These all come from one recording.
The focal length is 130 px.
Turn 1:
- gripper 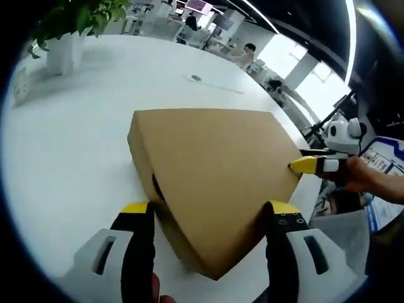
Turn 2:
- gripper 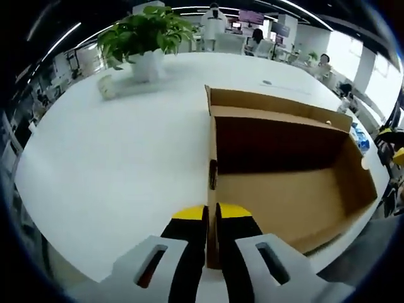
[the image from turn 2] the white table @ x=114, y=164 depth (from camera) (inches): 8.2
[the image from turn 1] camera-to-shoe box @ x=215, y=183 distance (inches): 4.3
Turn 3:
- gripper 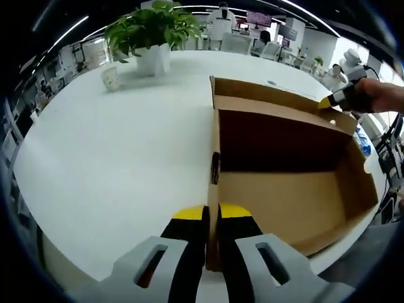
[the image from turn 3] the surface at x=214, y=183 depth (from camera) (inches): 4.1
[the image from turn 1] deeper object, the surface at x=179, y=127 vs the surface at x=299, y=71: surface at x=299, y=71
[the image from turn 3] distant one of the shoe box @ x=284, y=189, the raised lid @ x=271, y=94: raised lid
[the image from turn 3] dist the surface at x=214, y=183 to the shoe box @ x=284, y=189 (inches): 5.4
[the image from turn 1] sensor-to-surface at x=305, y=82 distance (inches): 142.1
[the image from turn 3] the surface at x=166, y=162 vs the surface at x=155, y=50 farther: surface at x=155, y=50
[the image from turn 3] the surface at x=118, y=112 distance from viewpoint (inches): 11.4
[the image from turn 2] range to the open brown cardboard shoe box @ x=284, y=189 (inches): 7.0
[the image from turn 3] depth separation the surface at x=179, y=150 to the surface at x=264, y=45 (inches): 65.1
